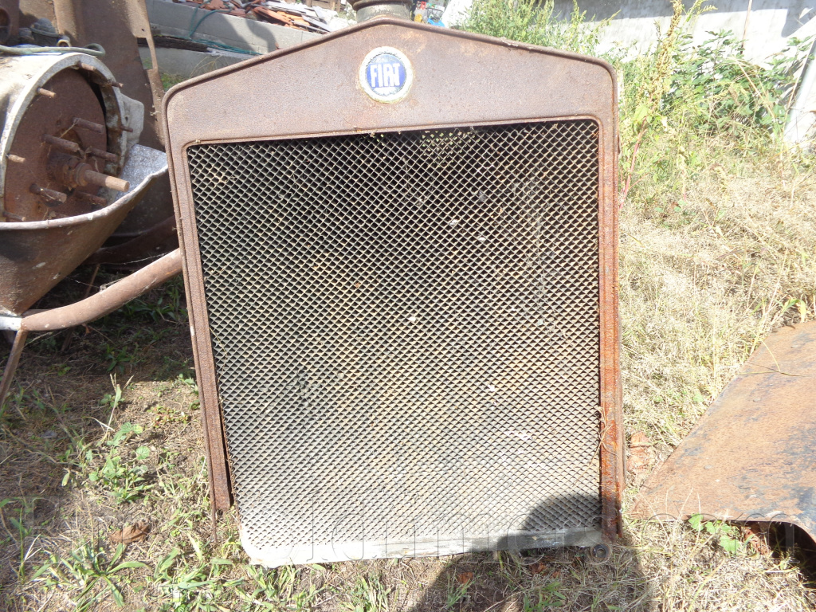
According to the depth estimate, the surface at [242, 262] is 80.6 cm from the camera.
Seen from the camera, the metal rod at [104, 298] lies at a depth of 103.8 cm.
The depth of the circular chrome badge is 74.4 cm.
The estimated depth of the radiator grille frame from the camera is 75.3 cm.
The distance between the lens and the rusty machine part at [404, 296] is 81.4 cm.
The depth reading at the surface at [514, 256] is 80.2 cm.
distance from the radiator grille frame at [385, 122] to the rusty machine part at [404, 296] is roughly 21.1 cm
